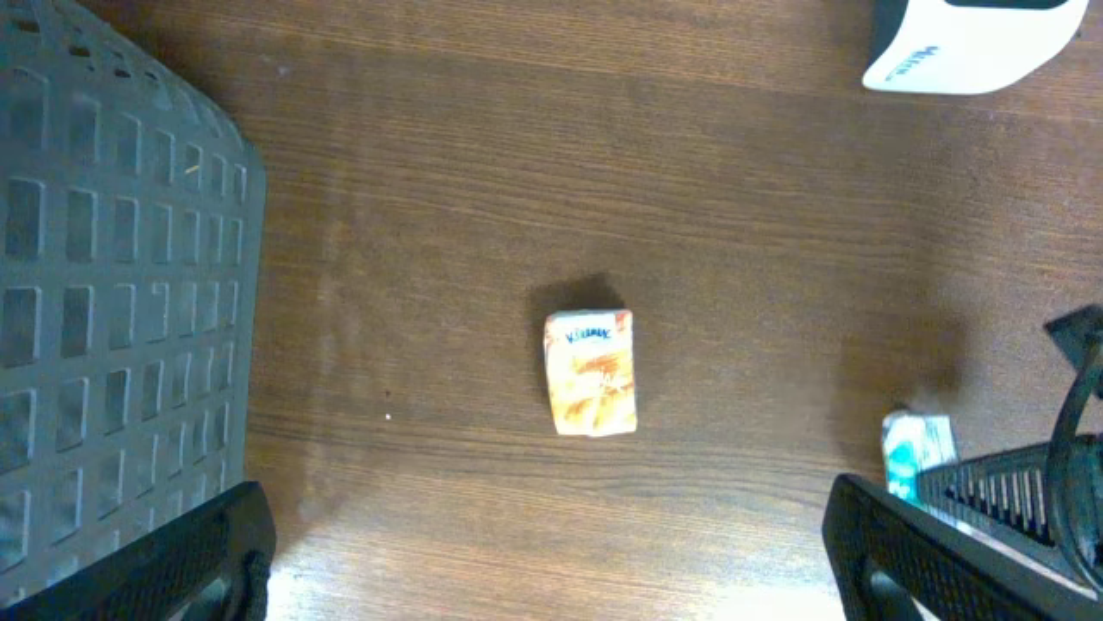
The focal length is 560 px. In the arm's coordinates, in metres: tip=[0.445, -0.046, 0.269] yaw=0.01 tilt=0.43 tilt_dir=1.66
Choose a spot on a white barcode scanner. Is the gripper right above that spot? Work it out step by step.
White barcode scanner: pixel (955, 45)
Going straight down, the gripper lands at: (566, 357)
Gap right in the image ≈ 0.211 m
Gap up in the image ≈ 0.177 m
Image right, in the arm's axes = (cos(yaw), sin(yaw)) = (cos(0.01), sin(0.01)) = (1.000, 0.010)
Image up, in the arm's axes = (-sin(yaw), cos(yaw)) = (-0.010, 1.000)
Move = gap right × image right + gap up × image up = 0.211 × (1.000, 0.010) + 0.177 × (-0.010, 1.000) = (0.209, 0.179) m
Goal = tip + move = (0.445, -0.046) + (0.209, 0.179) = (0.654, 0.133) m
Length of the move = √(0.209² + 0.179²) = 0.275 m
Lined up (within 0.02 m)? 0.275 ≥ 0.02, so no
